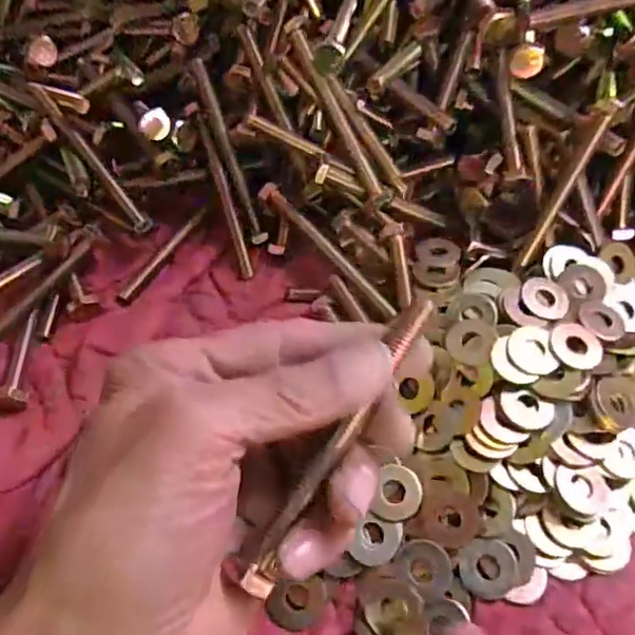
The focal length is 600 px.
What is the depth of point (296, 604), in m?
0.259
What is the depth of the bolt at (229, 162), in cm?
34.2
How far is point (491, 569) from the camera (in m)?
0.258
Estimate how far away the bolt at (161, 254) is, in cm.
35.6
